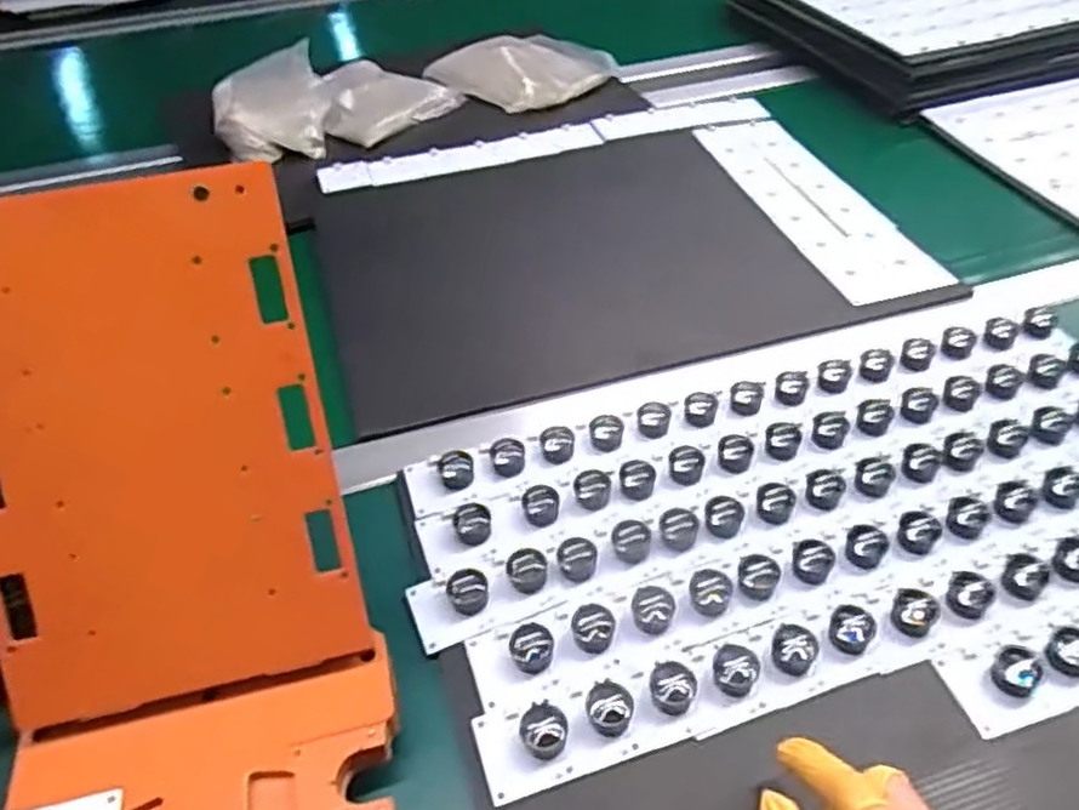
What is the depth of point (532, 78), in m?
0.942
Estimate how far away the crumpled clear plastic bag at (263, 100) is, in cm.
87.2
